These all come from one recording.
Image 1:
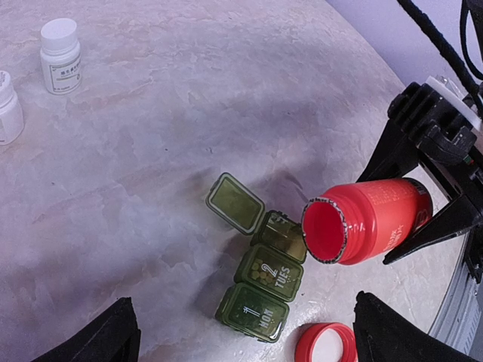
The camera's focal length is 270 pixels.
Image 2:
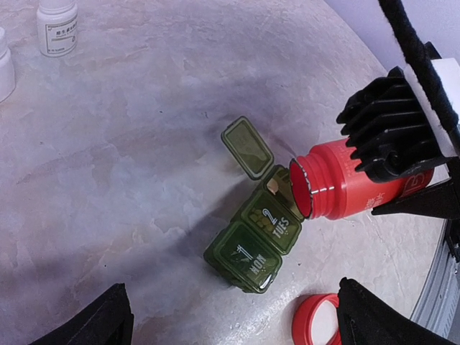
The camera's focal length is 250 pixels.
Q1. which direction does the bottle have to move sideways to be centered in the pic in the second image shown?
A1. right

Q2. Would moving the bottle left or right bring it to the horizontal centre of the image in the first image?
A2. right

